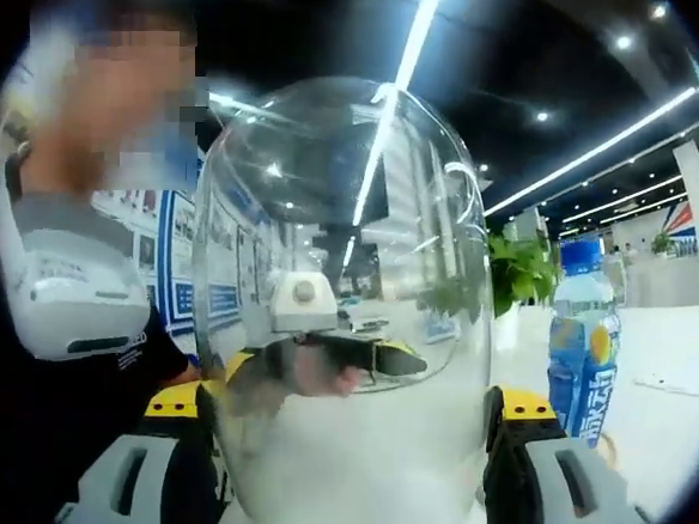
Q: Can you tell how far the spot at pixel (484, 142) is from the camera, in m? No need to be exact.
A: about 2.80 meters
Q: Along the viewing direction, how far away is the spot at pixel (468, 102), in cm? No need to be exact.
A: about 218 centimeters
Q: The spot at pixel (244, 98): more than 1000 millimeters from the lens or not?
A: yes
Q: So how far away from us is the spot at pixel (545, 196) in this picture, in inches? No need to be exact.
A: about 145 inches
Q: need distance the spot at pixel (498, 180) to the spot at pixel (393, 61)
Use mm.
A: about 2777 millimeters
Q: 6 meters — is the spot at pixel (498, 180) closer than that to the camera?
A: yes
